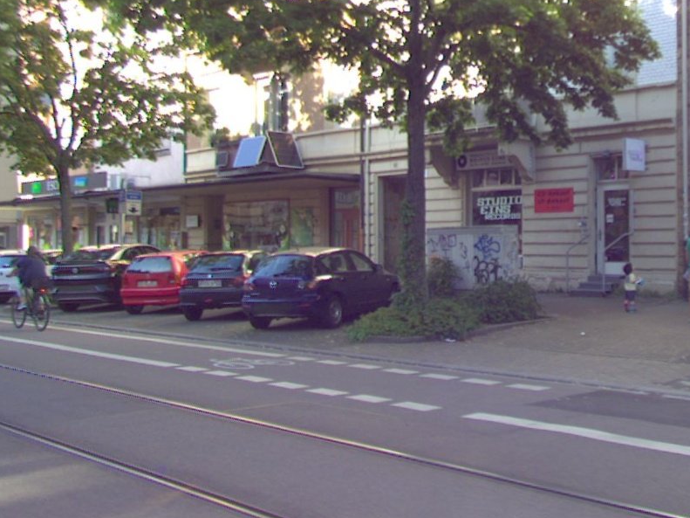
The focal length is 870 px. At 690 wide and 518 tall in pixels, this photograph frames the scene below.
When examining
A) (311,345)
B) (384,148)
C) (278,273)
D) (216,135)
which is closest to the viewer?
(311,345)

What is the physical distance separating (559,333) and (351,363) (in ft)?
12.7

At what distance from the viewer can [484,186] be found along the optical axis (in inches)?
1024

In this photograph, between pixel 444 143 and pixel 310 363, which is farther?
pixel 444 143

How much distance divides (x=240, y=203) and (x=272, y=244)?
210 cm

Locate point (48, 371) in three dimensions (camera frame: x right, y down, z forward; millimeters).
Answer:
(-3640, 1365, 11867)

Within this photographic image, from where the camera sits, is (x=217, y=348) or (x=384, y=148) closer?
(x=217, y=348)

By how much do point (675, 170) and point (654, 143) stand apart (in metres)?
0.77

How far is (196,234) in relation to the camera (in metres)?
34.0

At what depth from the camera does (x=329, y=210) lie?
2821 centimetres

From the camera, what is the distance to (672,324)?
576 inches

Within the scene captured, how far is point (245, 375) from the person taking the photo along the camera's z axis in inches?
441

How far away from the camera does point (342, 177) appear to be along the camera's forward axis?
26030mm

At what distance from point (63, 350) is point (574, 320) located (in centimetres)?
863

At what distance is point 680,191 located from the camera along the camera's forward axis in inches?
709

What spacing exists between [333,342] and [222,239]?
18628 mm

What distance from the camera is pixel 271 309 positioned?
16.0 metres

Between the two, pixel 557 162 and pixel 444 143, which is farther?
pixel 557 162

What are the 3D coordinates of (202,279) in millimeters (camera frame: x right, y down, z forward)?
(-2825, 398, 18719)

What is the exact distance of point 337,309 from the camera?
16568 millimetres

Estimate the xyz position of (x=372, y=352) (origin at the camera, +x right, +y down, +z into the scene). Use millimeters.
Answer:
(442, 1351, 13132)

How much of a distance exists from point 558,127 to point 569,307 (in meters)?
3.70

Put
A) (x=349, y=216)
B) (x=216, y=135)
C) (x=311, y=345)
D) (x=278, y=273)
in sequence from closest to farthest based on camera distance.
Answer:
1. (x=311, y=345)
2. (x=278, y=273)
3. (x=349, y=216)
4. (x=216, y=135)
